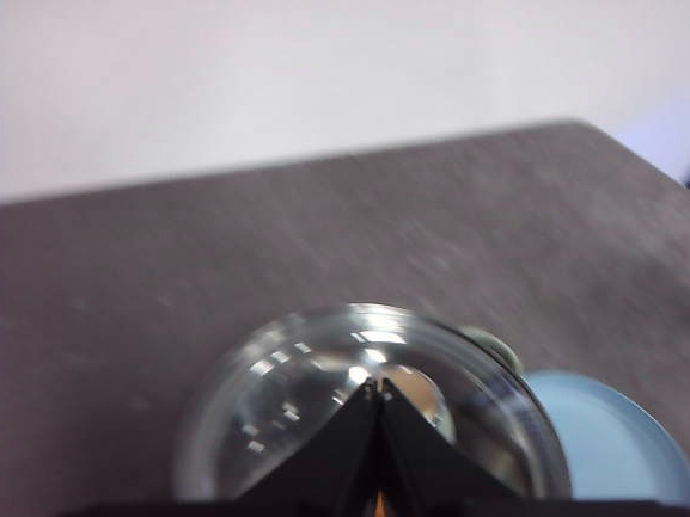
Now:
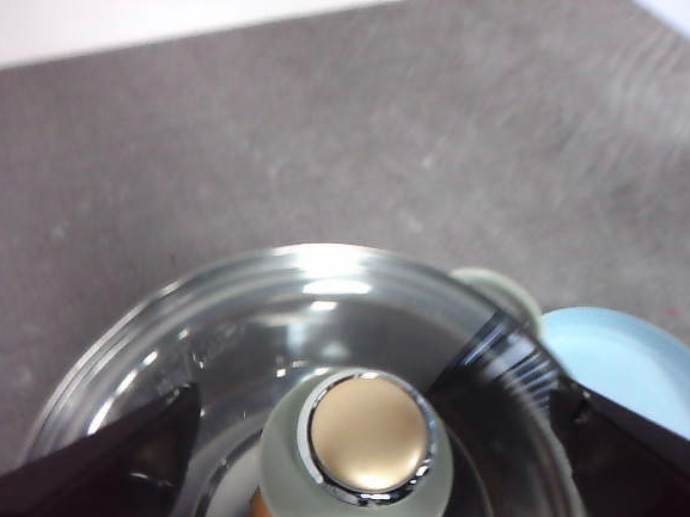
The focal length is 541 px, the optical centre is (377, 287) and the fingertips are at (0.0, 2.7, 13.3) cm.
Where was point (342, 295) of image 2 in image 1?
[382, 342]
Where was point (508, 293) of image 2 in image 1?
[498, 347]
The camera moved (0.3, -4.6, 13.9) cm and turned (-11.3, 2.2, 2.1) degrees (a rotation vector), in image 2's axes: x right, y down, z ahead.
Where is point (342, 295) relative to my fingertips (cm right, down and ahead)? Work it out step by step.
Match in image 1: (382, 342)
Lens distortion: small
Corrected for the turn = (382, 342) rotated by (11.3, -2.2, -2.1) degrees = (361, 235)
Shift in y = 235 - 295 = -60 px
Pixels from centre = 235 - 287 = -52 px
Depth = (focal length * move down - pixels from centre * move ahead) / shift = (541 * (-4.6) - (-52) * 13.9) / (-60) = (-2488.6 - (-722.8)) / (-60) = -1765.8 / (-60) = 29.4 cm
Right of the camera = (x - centre x) * depth / focal length = (342 - 377) * 29.4 / 541 = -1.9 cm
Down from the camera = (y - centre y) * depth / focal length = (295 - 287) * 29.4 / 541 = 0.4 cm
From the fingertips = (right, down, depth) - fingertips = (-1.9, 0.4, 29.4) - (0.0, 2.7, 13.3) = (-1.9, -2.3, 16.1) cm
Is that point where the fingertips would close? no
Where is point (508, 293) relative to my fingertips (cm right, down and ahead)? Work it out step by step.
Match in image 1: (498, 347)
Lens distortion: small
Corrected for the turn = (498, 347) rotated by (11.3, -2.2, -2.1) degrees = (476, 236)
Shift in y = 236 - 293 = -57 px
Pixels from centre = 236 - 287 = -51 px
Depth = (focal length * move down - pixels from centre * move ahead) / shift = (541 * (-4.6) - (-51) * 13.9) / (-57) = (-2488.6 - (-708.9)) / (-57) = -1779.7 / (-57) = 31.2 cm
Right of the camera = (x - centre x) * depth / focal length = (508 - 377) * 31.2 / 541 = 7.6 cm
Down from the camera = (y - centre y) * depth / focal length = (293 - 287) * 31.2 / 541 = 0.3 cm
From the fingertips = (right, down, depth) - fingertips = (7.6, 0.3, 31.2) - (0.0, 2.7, 13.3) = (7.6, -2.4, 17.9) cm
Is that point where the fingertips would close? no
